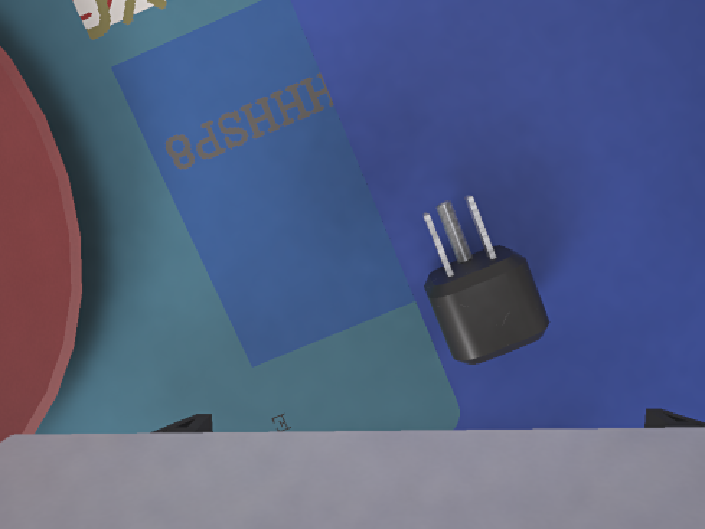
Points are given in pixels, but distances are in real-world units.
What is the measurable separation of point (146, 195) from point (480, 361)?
0.373 feet

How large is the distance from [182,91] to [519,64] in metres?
0.102

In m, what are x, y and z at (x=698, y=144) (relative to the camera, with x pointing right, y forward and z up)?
(0.107, 0.180, 0.037)

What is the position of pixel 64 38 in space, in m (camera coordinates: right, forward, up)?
(-0.086, 0.184, 0.067)

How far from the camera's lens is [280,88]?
7.21 inches

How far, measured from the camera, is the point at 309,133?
185 mm

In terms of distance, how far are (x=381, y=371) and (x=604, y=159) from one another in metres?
0.097

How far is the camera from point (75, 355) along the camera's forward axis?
199 millimetres

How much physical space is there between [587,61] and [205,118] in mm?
117

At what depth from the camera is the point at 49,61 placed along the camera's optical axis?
18.5 centimetres

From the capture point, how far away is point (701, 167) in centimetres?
18.1

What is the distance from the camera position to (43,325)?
0.584 ft

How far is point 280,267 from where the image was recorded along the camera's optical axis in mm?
191

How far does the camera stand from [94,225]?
0.631 ft
